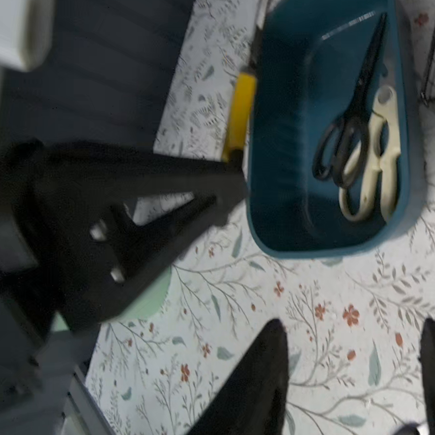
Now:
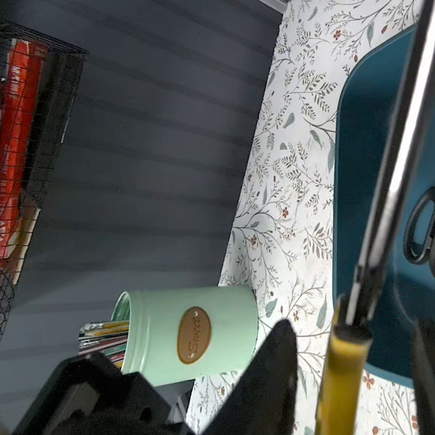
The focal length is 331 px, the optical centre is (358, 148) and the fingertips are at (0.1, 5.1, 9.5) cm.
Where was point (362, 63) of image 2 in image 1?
[282, 7]
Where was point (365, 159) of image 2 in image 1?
[281, 96]
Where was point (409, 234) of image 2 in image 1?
[318, 158]
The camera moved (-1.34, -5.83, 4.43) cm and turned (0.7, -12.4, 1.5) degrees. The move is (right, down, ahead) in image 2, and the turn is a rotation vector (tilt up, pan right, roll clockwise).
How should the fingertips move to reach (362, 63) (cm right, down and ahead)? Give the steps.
Match in image 1: (282, 7)
Lens distortion: small, but non-square pixels can throw off triangulation
Depth by eye ≈ 30.6 cm
Right of the camera ≈ 0.4 cm
Down from the camera ≈ -7.3 cm
From the fingertips = (right, down, depth) - fingertips = (0.4, -7.3, 30.6) - (0.1, 5.1, 9.5) = (0.3, -12.4, 21.1) cm
Between the fingers? no
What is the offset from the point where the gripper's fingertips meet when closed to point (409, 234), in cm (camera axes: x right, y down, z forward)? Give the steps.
Match in image 1: (318, 158)
Lens distortion: small, but non-square pixels can throw off triangulation
Depth by eye ≈ 29.7 cm
Right of the camera ≈ 4.6 cm
Down from the camera ≈ 7.2 cm
From the fingertips = (right, down, depth) - fingertips = (4.6, 7.2, 29.7) - (0.1, 5.1, 9.5) = (4.5, 2.1, 20.2) cm
Between the fingers? no
